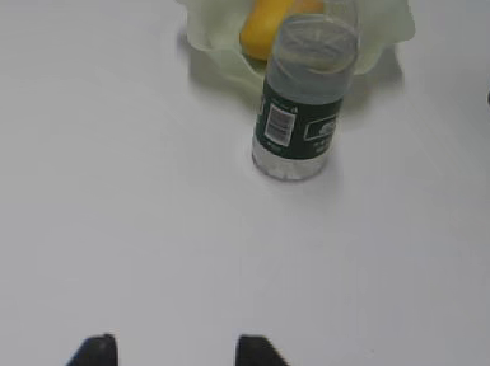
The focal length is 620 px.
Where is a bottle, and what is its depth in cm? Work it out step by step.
Position in the image: (315, 55)
Edges: (273, 48), (351, 70)
Apparent span = sqrt((351 - 273)^2 + (70 - 48)^2) = 81 px
Physical span: about 5.4 cm
Distance = focal length * physical span / apparent span = 620 * 5.4 / 81 = 41.3 cm
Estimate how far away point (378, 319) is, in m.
0.406
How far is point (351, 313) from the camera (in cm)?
41.0
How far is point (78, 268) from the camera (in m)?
0.427
